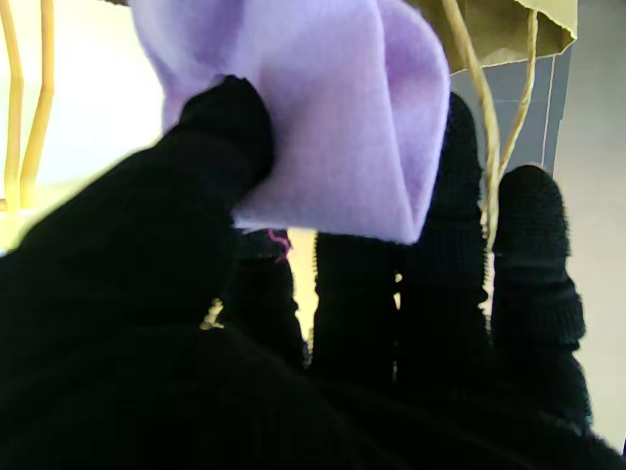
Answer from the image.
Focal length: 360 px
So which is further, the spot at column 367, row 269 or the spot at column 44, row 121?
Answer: the spot at column 44, row 121
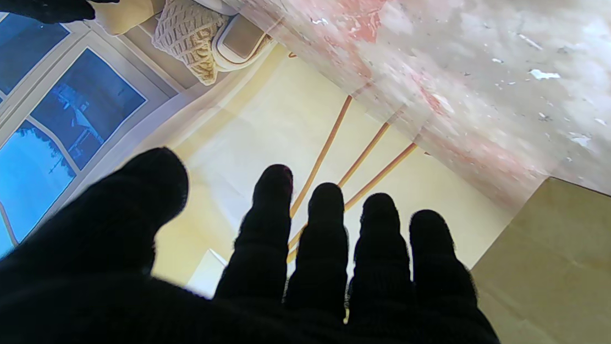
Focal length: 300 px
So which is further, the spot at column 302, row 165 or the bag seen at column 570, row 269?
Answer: the spot at column 302, row 165
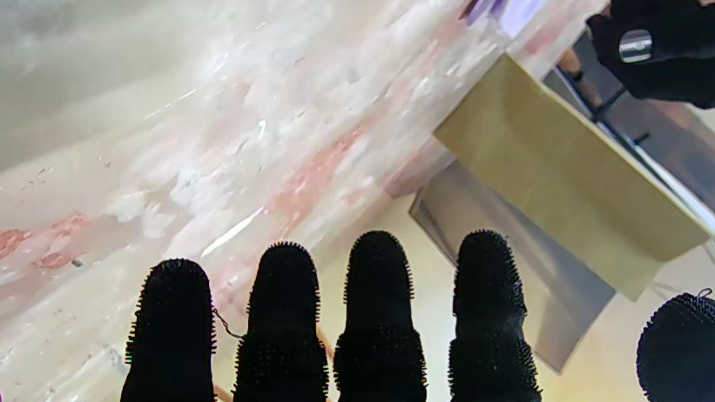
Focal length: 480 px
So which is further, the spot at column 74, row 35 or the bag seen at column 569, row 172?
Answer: the bag seen at column 569, row 172
